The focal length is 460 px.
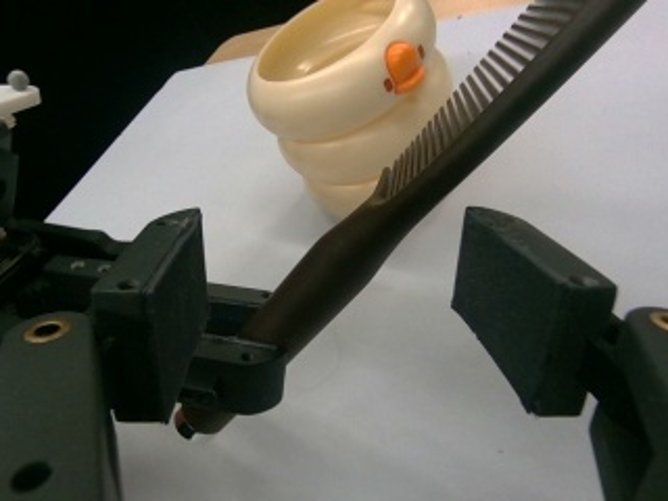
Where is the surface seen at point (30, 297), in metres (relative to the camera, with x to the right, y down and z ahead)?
(-0.105, 0.016, 0.149)

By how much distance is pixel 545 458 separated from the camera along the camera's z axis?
0.550ft

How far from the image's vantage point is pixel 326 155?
23.6 centimetres

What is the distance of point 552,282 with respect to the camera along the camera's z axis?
0.251ft

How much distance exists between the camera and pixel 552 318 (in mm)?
77

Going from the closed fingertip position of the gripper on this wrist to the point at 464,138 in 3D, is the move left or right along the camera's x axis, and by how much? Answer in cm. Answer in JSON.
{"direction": "right", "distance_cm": 2.8}

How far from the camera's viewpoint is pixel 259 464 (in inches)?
8.34

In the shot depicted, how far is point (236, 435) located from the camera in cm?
22.7

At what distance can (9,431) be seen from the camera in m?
0.049

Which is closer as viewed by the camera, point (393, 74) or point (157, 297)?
point (157, 297)

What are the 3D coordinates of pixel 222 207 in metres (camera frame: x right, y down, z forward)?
(-0.090, -0.034, 0.360)

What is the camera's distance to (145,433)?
0.252 m

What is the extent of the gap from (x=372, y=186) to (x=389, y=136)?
32 mm

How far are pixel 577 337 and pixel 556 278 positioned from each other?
0.41 inches

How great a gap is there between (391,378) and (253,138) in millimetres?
269

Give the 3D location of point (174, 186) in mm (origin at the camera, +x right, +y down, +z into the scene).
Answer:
(-150, -60, 415)

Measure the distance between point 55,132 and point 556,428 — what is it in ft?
3.540

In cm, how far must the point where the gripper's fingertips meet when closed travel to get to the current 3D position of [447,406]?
11.0

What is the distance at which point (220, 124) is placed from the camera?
45.2cm

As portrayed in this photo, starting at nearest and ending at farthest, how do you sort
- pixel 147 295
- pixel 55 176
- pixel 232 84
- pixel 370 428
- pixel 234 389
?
pixel 147 295 < pixel 234 389 < pixel 370 428 < pixel 232 84 < pixel 55 176

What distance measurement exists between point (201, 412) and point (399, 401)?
3.57 inches

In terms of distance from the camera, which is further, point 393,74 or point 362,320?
point 362,320

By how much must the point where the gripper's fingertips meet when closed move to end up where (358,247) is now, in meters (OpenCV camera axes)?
(0.006, -0.007, 0.006)

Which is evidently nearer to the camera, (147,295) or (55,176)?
(147,295)

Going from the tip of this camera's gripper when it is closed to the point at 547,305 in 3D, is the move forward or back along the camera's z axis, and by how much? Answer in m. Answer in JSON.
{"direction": "back", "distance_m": 0.035}

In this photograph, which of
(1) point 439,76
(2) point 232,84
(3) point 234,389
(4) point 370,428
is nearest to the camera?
(3) point 234,389

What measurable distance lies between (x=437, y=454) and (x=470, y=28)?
315 millimetres
